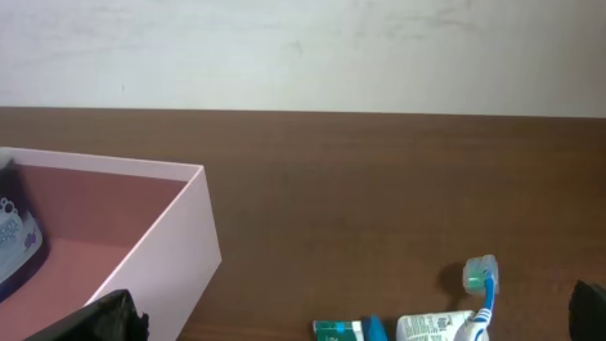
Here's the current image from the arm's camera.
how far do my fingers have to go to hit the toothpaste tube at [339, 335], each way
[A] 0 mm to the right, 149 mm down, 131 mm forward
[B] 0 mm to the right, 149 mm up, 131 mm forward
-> A
